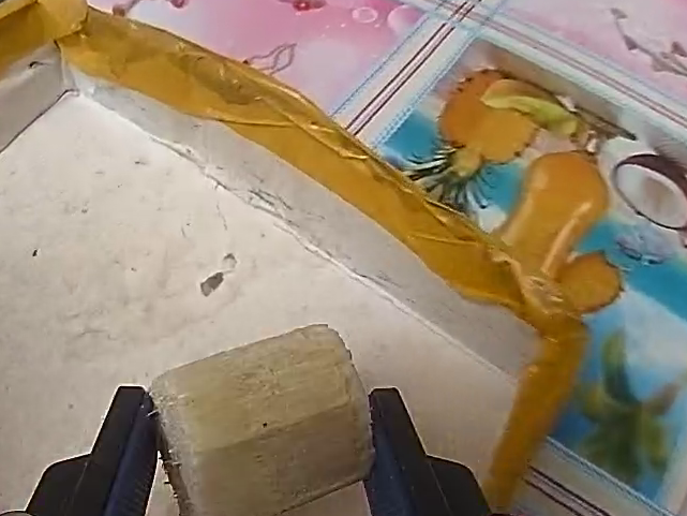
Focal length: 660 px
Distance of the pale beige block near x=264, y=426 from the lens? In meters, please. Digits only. 0.101
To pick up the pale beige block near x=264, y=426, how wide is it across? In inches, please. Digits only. 1.4
